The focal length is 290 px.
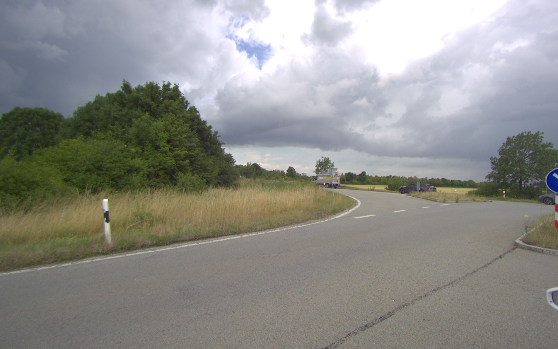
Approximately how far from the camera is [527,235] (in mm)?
6762

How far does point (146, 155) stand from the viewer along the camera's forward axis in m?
20.2

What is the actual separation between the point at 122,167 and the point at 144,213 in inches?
397

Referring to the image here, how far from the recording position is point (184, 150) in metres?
22.0

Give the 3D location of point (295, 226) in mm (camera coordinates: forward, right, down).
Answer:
(8934, 527, 1538)

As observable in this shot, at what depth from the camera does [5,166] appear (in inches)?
474

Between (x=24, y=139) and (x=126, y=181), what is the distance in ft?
74.9

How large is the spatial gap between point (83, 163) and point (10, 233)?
10033mm

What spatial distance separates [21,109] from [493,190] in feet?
194

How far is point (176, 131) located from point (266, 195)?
42.5 feet

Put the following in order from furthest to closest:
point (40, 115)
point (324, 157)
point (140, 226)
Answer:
point (324, 157) → point (40, 115) → point (140, 226)

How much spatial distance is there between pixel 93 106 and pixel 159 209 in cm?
2524

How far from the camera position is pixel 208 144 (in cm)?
3114

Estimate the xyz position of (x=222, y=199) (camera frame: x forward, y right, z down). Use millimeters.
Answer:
(12362, -2441, 1051)

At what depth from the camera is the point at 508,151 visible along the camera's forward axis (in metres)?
37.1

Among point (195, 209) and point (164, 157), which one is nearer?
point (195, 209)

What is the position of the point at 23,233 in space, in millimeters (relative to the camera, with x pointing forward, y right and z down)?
(6746, -5946, 1317)

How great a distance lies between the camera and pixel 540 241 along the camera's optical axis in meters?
6.32

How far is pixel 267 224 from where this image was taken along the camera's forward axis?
9153mm

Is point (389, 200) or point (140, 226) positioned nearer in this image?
point (140, 226)

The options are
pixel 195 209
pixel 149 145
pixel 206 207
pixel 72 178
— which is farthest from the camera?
pixel 149 145

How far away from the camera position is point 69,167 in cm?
1569

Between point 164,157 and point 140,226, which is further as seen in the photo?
point 164,157
